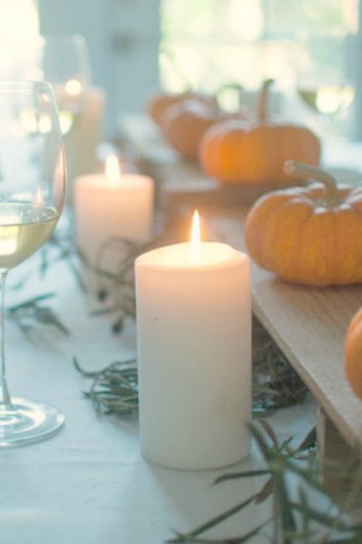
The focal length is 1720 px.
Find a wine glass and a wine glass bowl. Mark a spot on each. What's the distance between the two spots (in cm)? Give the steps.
Wine glass: at (64, 74), depth: about 215.2 cm
Wine glass bowl: at (326, 93), depth: about 218.0 cm
Offset across the image: about 33.1 cm
Depth offset = 218.0 - 215.2 = 2.8 cm
Straight-line distance = sqrt(offset across the image^2 + depth offset^2) = sqrt(33.1^2 + 2.8^2) = 33.2 cm
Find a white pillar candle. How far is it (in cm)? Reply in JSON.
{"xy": [194, 354], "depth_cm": 128.1}
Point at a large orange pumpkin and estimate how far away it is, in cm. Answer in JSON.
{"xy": [256, 148], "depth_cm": 184.4}
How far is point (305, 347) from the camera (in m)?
1.300
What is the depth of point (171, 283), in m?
1.279
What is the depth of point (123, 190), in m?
1.725
